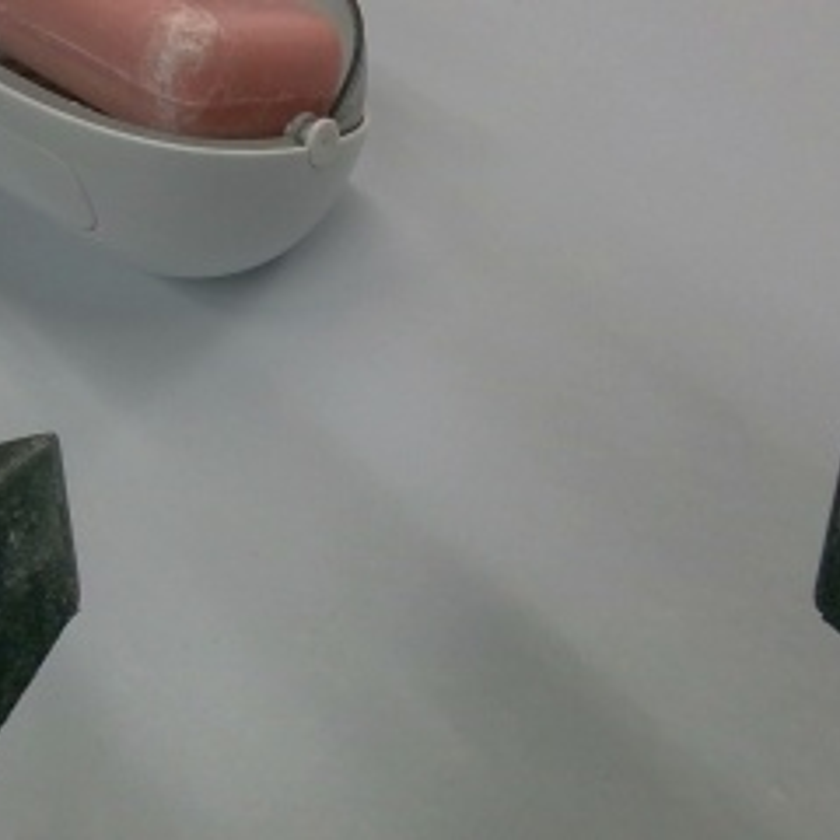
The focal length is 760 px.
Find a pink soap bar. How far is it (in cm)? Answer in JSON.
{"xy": [201, 68], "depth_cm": 15.2}
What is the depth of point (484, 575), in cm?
15.7
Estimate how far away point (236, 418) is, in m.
0.178
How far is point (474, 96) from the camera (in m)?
0.235
